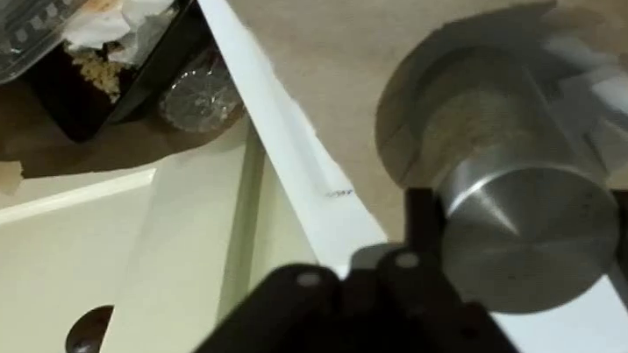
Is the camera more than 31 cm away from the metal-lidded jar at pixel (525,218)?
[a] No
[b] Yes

[a]

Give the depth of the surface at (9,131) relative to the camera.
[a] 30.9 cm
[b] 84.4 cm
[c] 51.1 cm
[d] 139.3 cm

[c]

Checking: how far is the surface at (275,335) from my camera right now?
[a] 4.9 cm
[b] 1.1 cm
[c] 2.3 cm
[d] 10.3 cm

[d]

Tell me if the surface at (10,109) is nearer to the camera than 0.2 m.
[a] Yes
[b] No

[b]

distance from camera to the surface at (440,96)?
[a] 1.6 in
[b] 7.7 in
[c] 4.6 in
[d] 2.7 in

[b]

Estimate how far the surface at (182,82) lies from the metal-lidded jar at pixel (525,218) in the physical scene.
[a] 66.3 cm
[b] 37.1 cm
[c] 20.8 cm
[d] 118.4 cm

[b]

